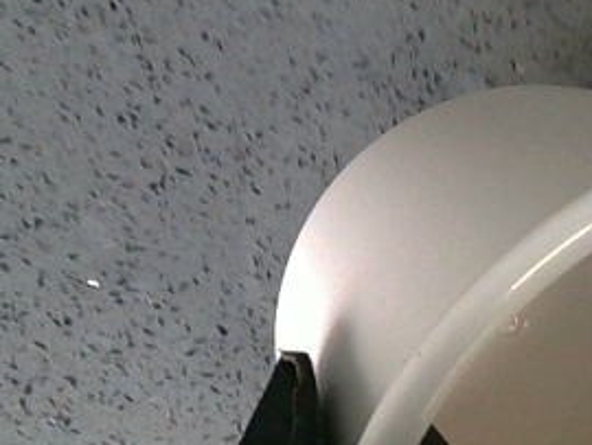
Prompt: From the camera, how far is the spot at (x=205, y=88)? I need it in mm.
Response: 196 mm, roughly.

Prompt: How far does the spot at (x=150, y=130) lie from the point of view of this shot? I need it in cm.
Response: Around 19.5 cm.

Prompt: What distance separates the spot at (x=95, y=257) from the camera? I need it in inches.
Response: Estimated at 7.8 in.

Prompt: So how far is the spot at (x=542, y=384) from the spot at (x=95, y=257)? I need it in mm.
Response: I'd say 99 mm.

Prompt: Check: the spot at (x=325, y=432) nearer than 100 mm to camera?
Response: yes

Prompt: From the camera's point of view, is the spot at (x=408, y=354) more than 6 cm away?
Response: yes

